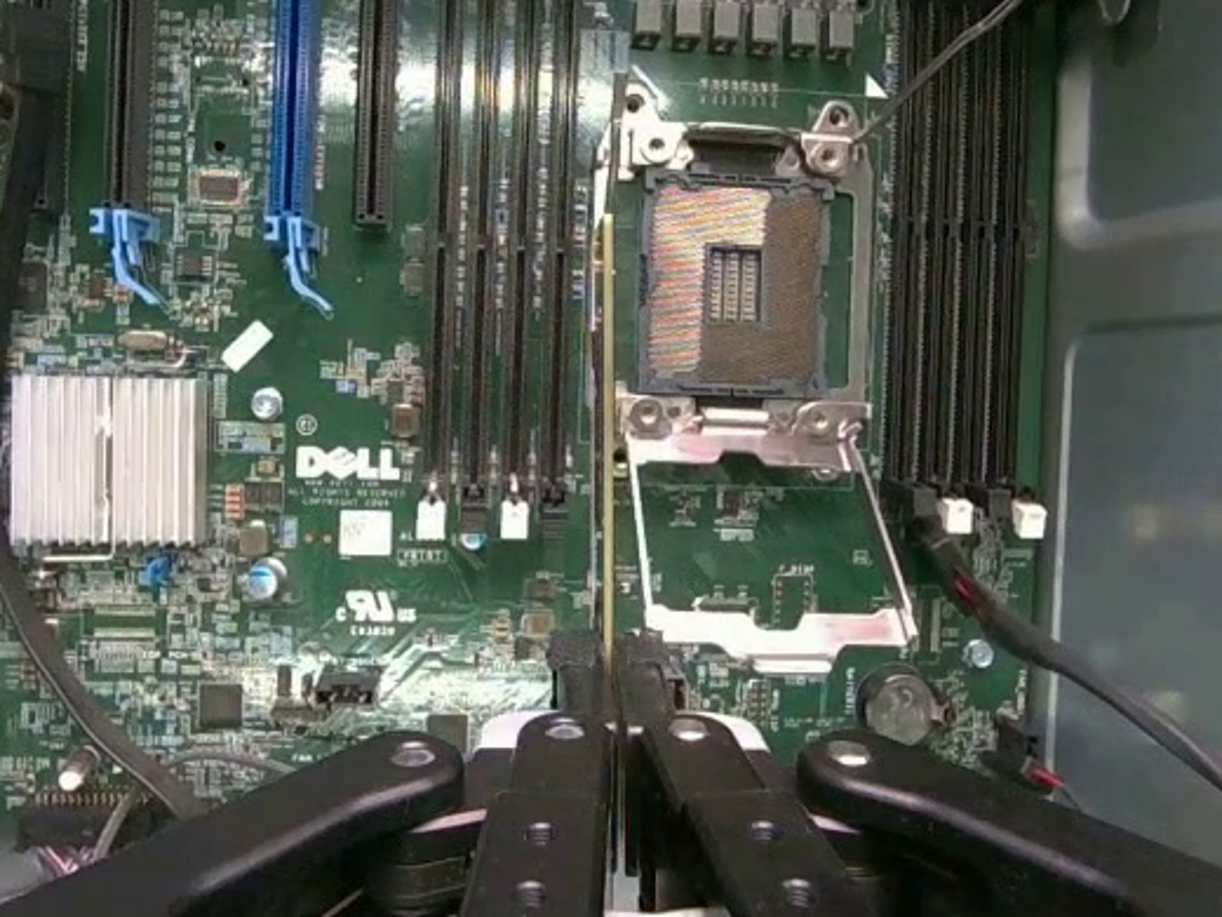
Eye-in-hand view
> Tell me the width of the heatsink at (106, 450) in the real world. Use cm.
approximately 4.5cm
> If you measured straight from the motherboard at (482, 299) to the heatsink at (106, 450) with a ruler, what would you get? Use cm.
approximately 10.0cm
